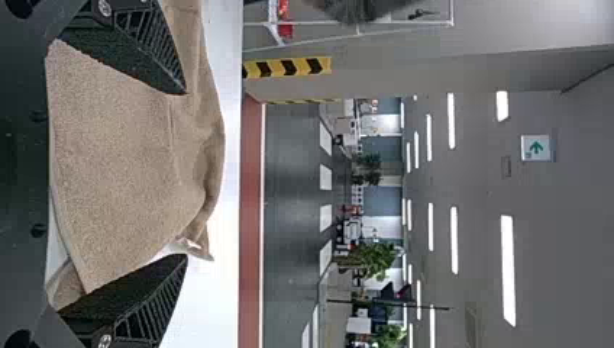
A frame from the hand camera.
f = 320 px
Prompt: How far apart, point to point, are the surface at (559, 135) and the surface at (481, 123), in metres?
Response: 2.05

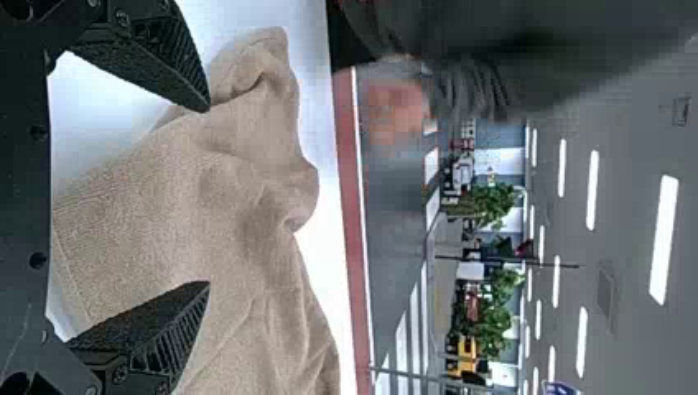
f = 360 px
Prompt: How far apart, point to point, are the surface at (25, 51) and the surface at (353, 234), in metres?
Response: 3.02

